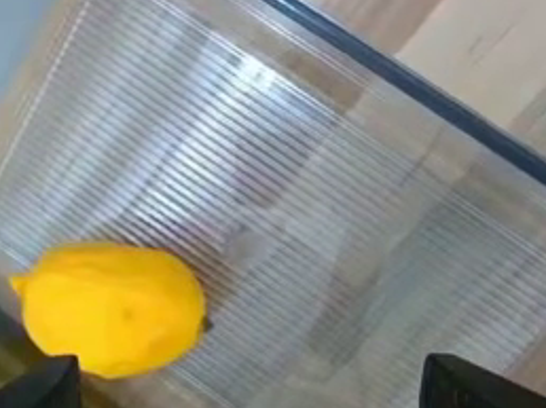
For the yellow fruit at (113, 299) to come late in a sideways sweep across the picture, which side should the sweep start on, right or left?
right
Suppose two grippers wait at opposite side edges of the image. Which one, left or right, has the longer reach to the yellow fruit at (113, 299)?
right
